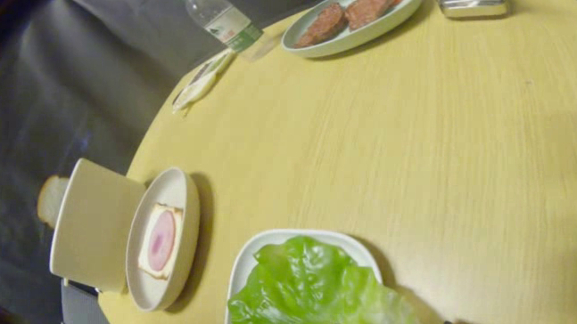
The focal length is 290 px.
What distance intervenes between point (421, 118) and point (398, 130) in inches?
0.85

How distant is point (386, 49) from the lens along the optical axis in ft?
0.966

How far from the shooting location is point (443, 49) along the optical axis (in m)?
0.244

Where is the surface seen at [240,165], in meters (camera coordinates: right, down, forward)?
(-0.056, 0.002, 0.340)

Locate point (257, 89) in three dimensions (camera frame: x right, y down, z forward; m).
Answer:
(-0.053, -0.123, 0.427)

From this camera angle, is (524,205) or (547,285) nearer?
(547,285)

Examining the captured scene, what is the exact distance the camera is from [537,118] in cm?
15.0

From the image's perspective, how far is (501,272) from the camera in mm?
118

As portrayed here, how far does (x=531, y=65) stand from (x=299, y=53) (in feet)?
0.881

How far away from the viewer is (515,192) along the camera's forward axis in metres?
0.136

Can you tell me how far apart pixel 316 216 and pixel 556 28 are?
32.4cm

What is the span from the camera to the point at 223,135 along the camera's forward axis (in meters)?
0.414

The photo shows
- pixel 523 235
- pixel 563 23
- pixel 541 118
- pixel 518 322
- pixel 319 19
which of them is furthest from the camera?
pixel 319 19

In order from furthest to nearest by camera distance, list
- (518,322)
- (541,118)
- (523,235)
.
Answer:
(541,118) > (523,235) > (518,322)

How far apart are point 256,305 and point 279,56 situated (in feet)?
1.357

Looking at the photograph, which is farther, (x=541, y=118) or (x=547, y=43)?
(x=547, y=43)

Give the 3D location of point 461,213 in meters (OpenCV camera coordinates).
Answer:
(0.105, 0.034, 0.153)

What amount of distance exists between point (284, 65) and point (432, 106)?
0.267 metres

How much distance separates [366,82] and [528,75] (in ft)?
0.501

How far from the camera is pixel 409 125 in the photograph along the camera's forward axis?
0.708 ft

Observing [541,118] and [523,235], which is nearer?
[523,235]

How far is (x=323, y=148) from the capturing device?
0.263 meters

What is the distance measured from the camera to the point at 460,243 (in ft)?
0.471
